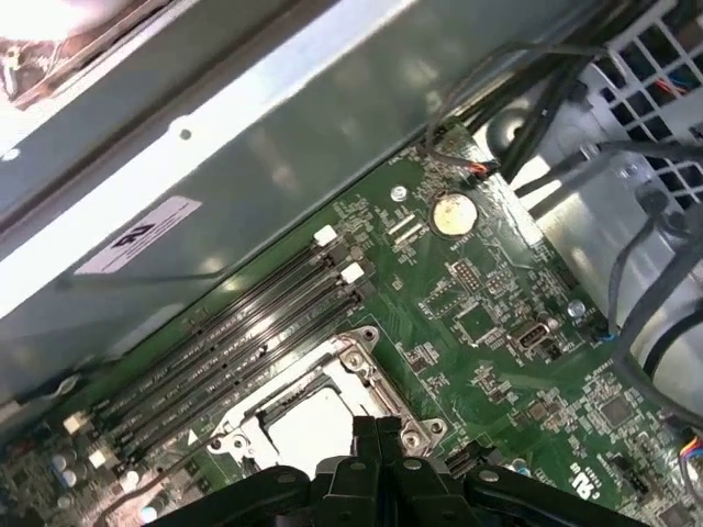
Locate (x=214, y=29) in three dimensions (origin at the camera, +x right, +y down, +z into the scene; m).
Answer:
(-0.019, -0.034, 0.062)

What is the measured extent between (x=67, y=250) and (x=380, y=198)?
0.524 ft

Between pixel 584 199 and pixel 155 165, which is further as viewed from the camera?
pixel 584 199

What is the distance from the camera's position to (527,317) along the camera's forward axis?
20.9 centimetres

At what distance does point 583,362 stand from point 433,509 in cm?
15.2

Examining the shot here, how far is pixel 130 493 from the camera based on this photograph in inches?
8.60

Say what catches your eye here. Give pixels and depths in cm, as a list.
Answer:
- cpu [313, 422]: 20.6 cm
- round coin battery [453, 214]: 20.3 cm

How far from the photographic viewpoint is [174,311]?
0.679ft

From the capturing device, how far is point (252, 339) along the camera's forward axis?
0.21 m

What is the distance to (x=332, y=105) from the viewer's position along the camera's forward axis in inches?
4.35

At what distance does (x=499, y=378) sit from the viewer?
0.688 feet

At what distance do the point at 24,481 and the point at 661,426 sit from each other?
0.32 meters

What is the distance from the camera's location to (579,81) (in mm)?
214

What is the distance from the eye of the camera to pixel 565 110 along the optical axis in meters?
0.22

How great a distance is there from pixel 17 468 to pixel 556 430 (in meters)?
0.27

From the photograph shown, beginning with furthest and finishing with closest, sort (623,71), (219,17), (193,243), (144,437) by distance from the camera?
(144,437), (623,71), (193,243), (219,17)

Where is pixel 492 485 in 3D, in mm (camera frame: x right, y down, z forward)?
(35, 53, 105)
